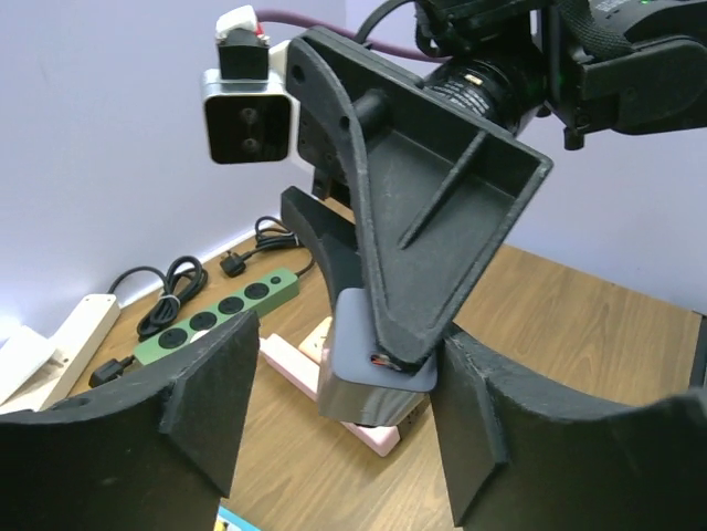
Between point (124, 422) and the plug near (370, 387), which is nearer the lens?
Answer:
Point (124, 422).
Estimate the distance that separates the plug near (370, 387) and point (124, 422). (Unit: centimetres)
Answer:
6.0 cm.
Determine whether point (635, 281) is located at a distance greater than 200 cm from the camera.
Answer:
No.
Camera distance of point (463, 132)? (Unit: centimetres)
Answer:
14.2 cm.
